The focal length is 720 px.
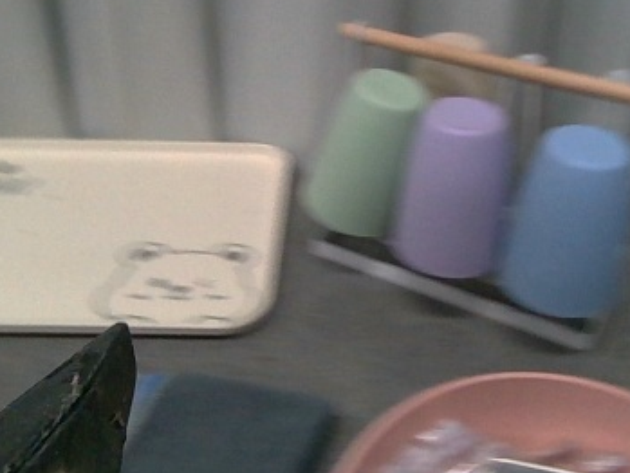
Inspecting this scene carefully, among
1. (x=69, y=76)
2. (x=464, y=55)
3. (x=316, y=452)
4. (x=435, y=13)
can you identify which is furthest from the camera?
(x=69, y=76)

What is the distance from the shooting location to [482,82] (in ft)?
1.75

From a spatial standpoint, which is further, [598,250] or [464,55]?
[464,55]

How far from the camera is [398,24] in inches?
25.19

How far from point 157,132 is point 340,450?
1.337 feet

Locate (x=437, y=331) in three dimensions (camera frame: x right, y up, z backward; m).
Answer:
(0.089, -0.068, -0.521)

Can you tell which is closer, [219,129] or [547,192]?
[547,192]

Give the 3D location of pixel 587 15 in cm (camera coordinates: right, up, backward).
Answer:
(24.9, 20.2, -62.8)

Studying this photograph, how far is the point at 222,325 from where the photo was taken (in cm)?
51.9

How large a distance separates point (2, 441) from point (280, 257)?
51.9cm

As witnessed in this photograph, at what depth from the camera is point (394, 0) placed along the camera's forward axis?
62.5 cm

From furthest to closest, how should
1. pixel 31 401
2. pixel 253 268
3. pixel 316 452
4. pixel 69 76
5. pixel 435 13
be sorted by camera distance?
pixel 69 76 > pixel 435 13 > pixel 253 268 > pixel 316 452 > pixel 31 401

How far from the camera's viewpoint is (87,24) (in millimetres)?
660

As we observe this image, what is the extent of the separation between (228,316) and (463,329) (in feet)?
0.56

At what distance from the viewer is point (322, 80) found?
0.65 m

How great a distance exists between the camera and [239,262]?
584mm

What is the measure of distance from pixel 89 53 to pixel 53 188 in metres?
0.13

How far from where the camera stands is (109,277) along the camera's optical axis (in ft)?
1.88

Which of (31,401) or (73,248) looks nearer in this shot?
(31,401)

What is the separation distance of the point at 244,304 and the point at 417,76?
0.22m

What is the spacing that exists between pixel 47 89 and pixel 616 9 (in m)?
0.54

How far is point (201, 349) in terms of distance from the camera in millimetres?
510

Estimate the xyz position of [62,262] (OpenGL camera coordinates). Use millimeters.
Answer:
(-201, -20, -588)
